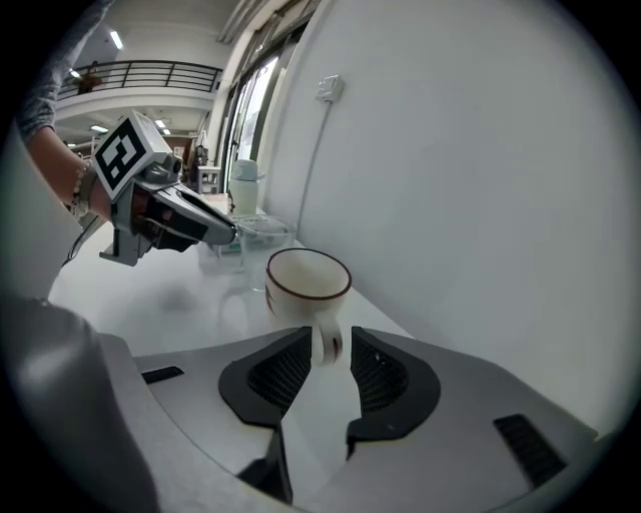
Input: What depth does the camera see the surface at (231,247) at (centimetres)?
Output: 27 centimetres
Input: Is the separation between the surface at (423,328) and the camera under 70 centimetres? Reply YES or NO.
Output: YES
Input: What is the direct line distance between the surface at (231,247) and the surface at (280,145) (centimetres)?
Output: 57 centimetres
